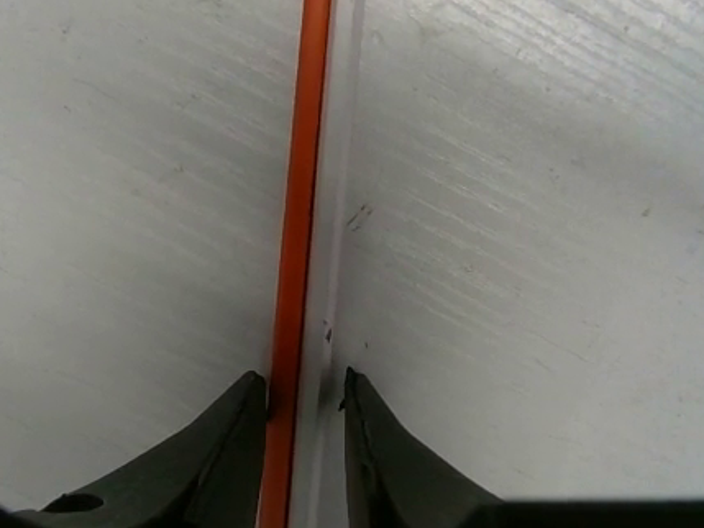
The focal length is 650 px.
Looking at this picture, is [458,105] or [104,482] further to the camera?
[458,105]

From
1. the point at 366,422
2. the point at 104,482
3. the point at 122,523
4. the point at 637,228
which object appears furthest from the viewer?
the point at 637,228

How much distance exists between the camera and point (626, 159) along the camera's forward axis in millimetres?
130

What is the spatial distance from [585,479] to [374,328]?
0.064 meters

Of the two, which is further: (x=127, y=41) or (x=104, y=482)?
(x=127, y=41)

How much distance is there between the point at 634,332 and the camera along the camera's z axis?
0.460 ft

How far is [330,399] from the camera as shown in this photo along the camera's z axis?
0.149 meters

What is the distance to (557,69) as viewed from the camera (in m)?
0.125

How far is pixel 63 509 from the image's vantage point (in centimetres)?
7.0

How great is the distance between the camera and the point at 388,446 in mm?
97

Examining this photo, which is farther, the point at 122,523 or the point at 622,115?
the point at 622,115

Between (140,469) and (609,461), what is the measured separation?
0.369 feet

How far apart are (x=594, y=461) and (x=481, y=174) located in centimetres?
7.5

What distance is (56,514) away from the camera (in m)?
0.065

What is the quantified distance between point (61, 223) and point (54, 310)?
21mm

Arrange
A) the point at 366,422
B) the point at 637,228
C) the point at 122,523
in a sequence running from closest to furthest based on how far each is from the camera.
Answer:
the point at 122,523 → the point at 366,422 → the point at 637,228

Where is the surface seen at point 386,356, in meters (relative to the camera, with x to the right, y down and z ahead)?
(0.008, 0.021, 0.145)

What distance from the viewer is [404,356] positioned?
0.475 feet

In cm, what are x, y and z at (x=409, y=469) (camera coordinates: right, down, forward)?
(0.8, 2.9, 8.8)

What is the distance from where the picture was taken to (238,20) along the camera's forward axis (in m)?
0.125

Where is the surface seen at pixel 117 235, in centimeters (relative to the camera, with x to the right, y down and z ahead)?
(-5.1, -0.6, 14.0)

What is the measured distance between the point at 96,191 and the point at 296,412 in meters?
0.067

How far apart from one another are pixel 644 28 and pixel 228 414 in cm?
10.3
